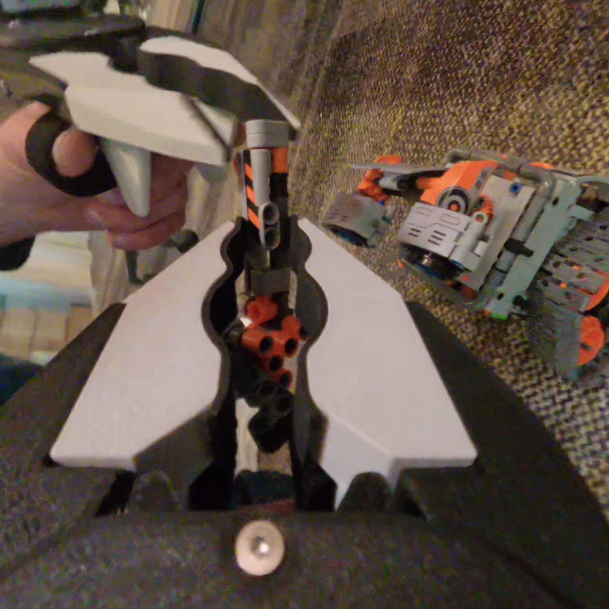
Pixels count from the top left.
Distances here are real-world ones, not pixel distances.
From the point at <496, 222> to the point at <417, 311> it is 20.8 cm.
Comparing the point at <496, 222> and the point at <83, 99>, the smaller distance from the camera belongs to the point at <83, 99>.
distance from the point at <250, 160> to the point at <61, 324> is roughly 297.8 cm
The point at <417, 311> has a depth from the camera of 9.5 cm.
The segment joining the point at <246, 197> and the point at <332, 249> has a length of 3.8 cm.
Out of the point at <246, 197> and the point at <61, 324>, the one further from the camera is the point at <61, 324>.
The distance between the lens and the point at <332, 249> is 11.4 cm.
